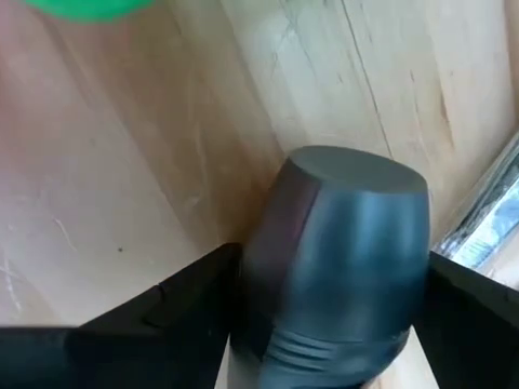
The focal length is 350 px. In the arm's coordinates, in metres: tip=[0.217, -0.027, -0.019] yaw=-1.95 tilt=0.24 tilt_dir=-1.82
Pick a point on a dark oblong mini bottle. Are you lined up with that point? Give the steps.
Dark oblong mini bottle: at (334, 254)
Spot straight below the gripper: (319, 255)
Gap right in the picture ≈ -0.007 m, after correcting for the viewing angle (in raw pixels, the point is right of the landing spot)
Gap up in the picture ≈ 0.017 m
Picture right, in the arm's axes = (cos(yaw), sin(yaw)) = (cos(-1.95), sin(-1.95)) = (-0.370, -0.929)
Picture up, in the arm's axes = (-sin(yaw), cos(yaw)) = (0.929, -0.370)
Move = gap right · picture right + gap up · picture up = -0.007 · (-0.370, -0.929) + 0.017 · (0.929, -0.370) = (0.018, 0.000) m
Goal = tip + move = (0.217, -0.027) + (0.018, 0.000) = (0.235, -0.027) m
Distance to move = √(0.018² + 0.000²) = 0.018 m
Lined up (within 0.02 m)? 0.018 < 0.02, so yes
